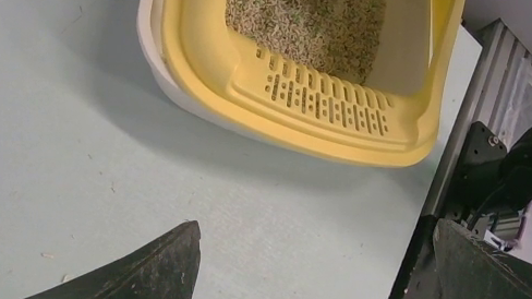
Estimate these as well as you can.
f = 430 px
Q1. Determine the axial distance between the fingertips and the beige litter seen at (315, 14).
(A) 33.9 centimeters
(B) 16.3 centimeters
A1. (A)

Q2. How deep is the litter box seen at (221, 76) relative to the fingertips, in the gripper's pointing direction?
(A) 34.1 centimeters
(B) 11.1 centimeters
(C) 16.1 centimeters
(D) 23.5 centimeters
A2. (C)

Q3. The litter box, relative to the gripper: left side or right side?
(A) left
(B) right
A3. (A)

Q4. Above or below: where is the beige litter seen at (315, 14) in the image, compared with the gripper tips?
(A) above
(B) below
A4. (A)

